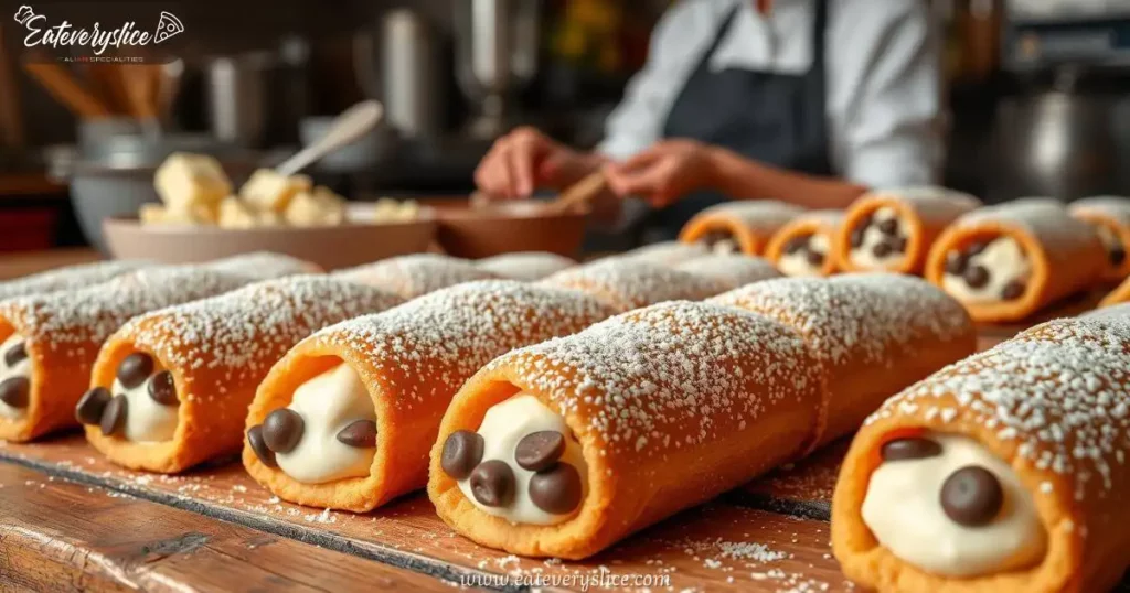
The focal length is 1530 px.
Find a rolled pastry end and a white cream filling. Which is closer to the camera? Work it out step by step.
Rolled pastry end: pixel (521, 473), depth ≈ 32.9 cm
White cream filling: pixel (939, 535), depth ≈ 29.8 cm
Depths: 29.8 < 32.9
Answer: white cream filling
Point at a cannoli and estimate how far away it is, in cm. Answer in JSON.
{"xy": [672, 408], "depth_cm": 33.2}
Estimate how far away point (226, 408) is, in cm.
38.2
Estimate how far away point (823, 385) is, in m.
0.38
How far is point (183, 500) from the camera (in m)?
0.36
